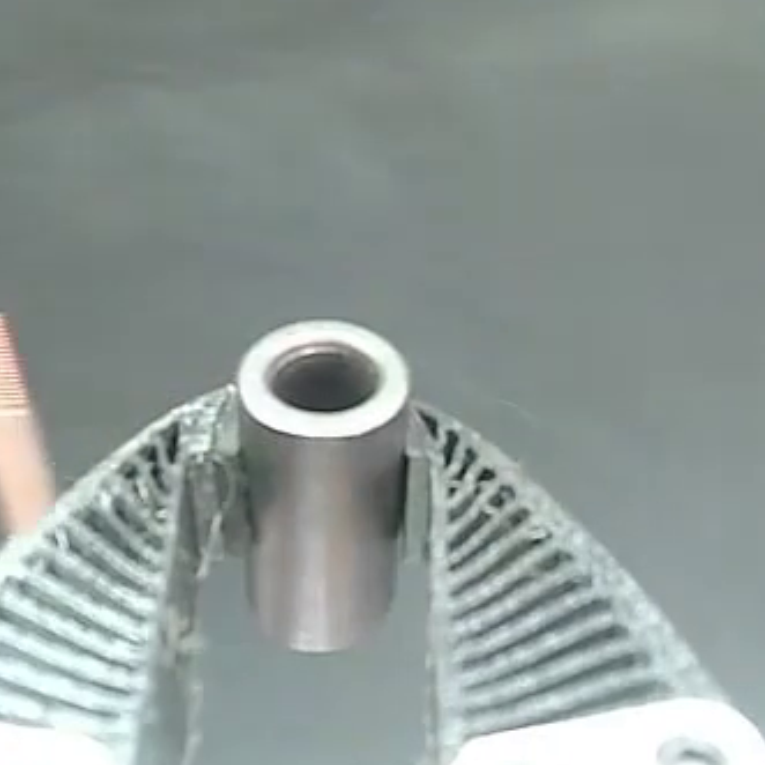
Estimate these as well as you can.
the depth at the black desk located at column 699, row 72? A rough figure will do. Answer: 13 in or so.
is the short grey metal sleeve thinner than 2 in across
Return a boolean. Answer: true
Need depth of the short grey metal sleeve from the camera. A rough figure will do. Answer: About 5 in.
